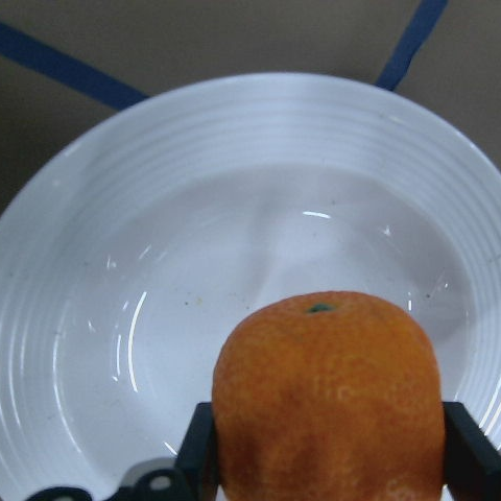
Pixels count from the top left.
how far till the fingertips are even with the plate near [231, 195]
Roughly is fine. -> 2 cm more.
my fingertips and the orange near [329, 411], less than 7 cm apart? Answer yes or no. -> yes
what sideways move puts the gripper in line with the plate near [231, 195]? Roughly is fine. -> Close to 3 cm to the left.
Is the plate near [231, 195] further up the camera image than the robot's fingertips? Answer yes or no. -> Yes.
